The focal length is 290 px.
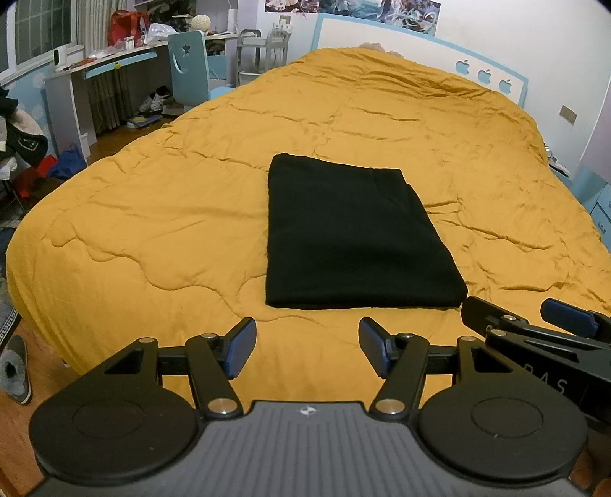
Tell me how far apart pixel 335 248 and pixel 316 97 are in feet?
3.04

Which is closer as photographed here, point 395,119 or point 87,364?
point 87,364

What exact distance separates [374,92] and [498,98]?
0.92m

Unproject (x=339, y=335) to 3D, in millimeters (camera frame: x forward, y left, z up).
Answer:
(289, -33, -84)

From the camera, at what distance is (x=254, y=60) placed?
166.7cm

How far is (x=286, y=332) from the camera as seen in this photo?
0.28m

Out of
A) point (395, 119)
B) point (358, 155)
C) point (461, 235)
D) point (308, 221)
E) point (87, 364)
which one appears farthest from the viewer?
point (395, 119)

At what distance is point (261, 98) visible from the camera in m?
0.91

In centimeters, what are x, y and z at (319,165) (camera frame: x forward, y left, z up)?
(55.1, -2.3, 17.7)

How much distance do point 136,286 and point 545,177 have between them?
144.3 centimetres

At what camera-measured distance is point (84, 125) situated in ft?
5.31

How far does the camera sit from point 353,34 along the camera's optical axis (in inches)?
61.05

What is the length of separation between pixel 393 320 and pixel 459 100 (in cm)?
163.3

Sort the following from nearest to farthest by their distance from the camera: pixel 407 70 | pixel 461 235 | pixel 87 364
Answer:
pixel 87 364
pixel 461 235
pixel 407 70

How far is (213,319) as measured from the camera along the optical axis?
0.28 metres

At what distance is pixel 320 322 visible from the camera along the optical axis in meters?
0.30

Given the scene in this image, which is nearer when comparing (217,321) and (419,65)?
(217,321)

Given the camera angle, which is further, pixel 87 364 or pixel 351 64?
pixel 351 64

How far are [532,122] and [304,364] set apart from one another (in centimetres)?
206.2

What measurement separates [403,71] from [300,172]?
136.8 cm

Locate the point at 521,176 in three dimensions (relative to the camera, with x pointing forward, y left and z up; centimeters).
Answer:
(81.6, -79.9, 28.9)

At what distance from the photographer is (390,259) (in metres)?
0.37

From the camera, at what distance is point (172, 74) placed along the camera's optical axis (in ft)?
3.75
